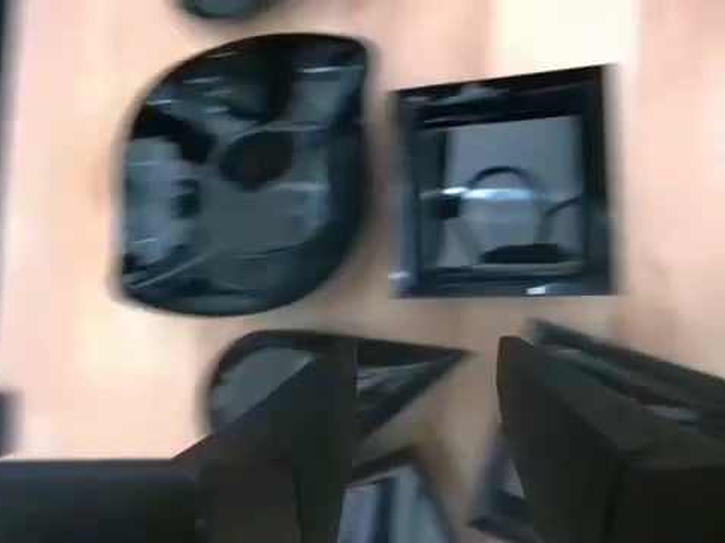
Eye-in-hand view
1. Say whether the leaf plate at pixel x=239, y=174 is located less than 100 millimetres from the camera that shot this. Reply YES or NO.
NO
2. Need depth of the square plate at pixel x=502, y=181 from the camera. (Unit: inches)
I'd say 5.6 inches.
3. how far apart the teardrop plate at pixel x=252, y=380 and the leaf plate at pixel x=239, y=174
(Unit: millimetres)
Looks like 66 millimetres.
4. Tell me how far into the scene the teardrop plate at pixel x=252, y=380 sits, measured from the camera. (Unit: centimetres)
About 16.2 centimetres.
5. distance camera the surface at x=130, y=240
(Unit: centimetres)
That's 16.2 centimetres.
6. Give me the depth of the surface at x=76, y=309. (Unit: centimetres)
It's 20.0 centimetres away.
